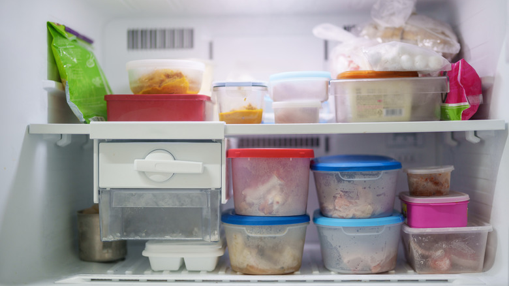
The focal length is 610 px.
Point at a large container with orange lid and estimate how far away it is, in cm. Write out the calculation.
Position in the image: (387, 96)
Edge pixels: (330, 95), (447, 91)
Apparent size = sqrt((447 - 330)**2 + (95 - 91)**2) = 117 px
Physical size ~ 15.5 cm
Depth = focal length * physical size / apparent size = 610 * 15.5 / 117 = 80.8 cm
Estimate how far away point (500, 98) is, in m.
0.78
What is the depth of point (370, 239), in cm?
79.3
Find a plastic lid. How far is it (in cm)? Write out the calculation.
Position in the image: (156, 96)
Edge pixels: (104, 96), (209, 96)
Apparent size = 209 - 104 = 105 px
Physical size ~ 13.9 cm
Depth = focal length * physical size / apparent size = 610 * 13.9 / 105 = 80.8 cm
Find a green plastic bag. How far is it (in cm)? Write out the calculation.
Position in the image: (79, 74)
Edge pixels: (55, 23), (98, 119)
Apparent size = sqrt((98 - 55)**2 + (119 - 23)**2) = 105 px
Physical size ~ 14.8 cm
Depth = focal length * physical size / apparent size = 610 * 14.8 / 105 = 86.0 cm
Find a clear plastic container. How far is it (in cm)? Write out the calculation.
Position in the image: (159, 215)
Edge pixels: (99, 213), (219, 215)
Apparent size = sqrt((219 - 99)**2 + (215 - 213)**2) = 120 px
Physical size ~ 15.6 cm
Depth = focal length * physical size / apparent size = 610 * 15.6 / 120 = 79.3 cm
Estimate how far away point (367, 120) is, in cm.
79.4
